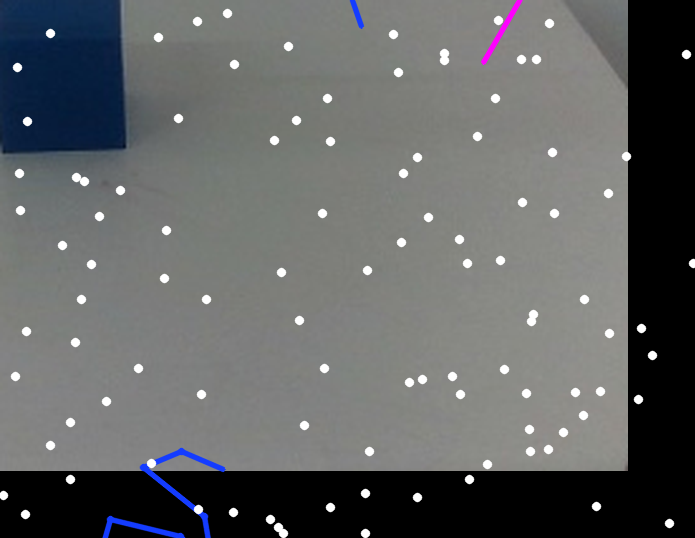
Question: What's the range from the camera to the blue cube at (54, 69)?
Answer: Relative to the camera, the blue cube at (54, 69) sits at a depth of 0.440 meters.

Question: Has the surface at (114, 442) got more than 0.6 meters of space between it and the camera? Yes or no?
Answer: no

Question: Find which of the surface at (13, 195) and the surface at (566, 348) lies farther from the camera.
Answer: Comparing the surface at (566, 348) and the surface at (13, 195), the more distant object is the surface at (13, 195).

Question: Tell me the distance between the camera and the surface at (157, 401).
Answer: The photo places the surface at (157, 401) at a depth of 0.344 meters.

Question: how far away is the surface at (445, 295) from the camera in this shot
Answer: The surface at (445, 295) lies at roughly 0.398 meters from the camera.

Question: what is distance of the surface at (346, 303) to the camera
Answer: From where the picture was taken, the surface at (346, 303) is about 0.392 meters away.

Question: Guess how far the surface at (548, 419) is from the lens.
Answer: The surface at (548, 419) sits 0.349 meters from the camera.

